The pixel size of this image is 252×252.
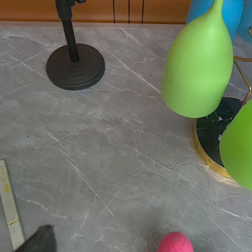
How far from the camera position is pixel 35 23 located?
59.1 centimetres

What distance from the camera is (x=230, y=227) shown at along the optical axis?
0.36 metres

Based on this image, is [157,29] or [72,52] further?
[157,29]

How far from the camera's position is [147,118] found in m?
0.46

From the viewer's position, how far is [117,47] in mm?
552

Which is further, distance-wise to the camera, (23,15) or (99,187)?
(23,15)

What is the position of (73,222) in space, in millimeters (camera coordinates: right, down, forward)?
(-68, 125, 374)

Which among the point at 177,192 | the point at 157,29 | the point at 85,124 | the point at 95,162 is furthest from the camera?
the point at 157,29

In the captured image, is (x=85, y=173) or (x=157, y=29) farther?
(x=157, y=29)

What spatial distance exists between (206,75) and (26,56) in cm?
42.3

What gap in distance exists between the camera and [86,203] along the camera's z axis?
0.39m

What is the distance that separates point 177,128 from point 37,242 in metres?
0.38

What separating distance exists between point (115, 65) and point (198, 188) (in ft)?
0.97

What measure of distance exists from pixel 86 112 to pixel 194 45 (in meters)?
0.28

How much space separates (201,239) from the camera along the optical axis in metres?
0.35

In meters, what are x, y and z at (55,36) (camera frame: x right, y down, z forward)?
(-0.153, -0.191, 0.568)

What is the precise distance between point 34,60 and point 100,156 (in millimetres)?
251

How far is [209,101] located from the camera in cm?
26.2

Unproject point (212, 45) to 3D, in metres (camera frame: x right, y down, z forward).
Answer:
(0.086, -0.074, 0.219)

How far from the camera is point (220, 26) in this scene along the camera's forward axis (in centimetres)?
21.3

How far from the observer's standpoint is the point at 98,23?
595mm

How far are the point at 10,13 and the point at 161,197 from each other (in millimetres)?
531

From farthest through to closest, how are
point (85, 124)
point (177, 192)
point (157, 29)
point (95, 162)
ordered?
1. point (157, 29)
2. point (85, 124)
3. point (95, 162)
4. point (177, 192)
